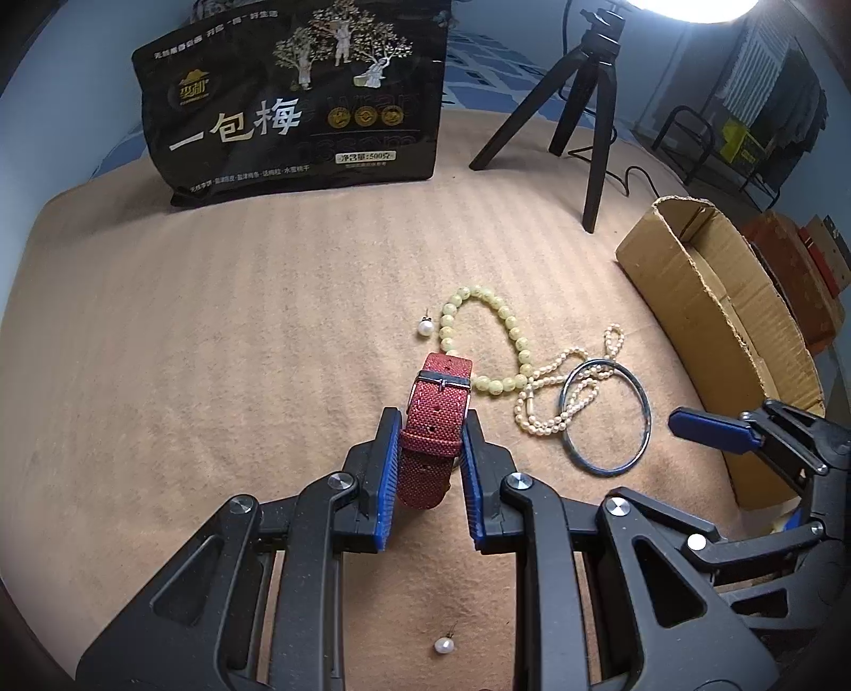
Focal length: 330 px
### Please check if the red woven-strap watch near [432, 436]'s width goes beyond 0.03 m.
No.

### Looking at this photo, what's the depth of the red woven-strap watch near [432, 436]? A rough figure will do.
Roughly 10 cm.

